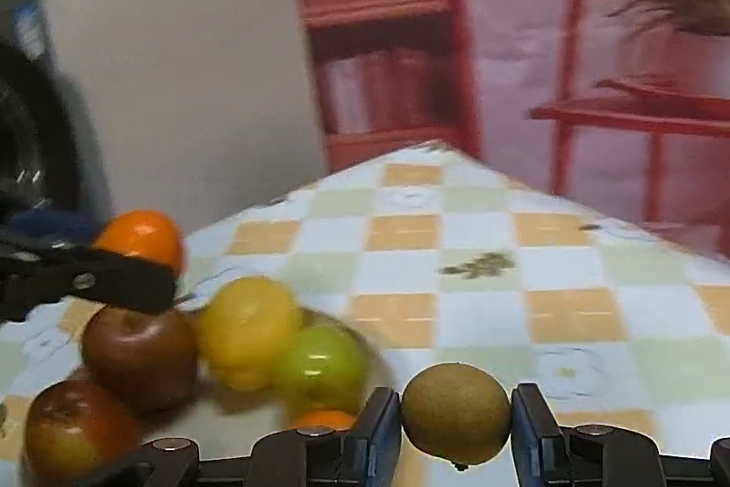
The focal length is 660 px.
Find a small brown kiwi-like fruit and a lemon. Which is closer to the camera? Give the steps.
Small brown kiwi-like fruit: pixel (457, 420), depth ≈ 13.5 cm
Lemon: pixel (249, 333), depth ≈ 31.4 cm
Comparison: 13.5 < 31.4
Answer: small brown kiwi-like fruit
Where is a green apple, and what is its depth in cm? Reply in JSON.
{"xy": [321, 368], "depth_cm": 29.5}
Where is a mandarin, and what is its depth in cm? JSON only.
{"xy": [139, 239], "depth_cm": 22.1}
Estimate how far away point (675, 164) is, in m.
0.839
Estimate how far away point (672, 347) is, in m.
0.351
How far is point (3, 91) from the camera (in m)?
0.951
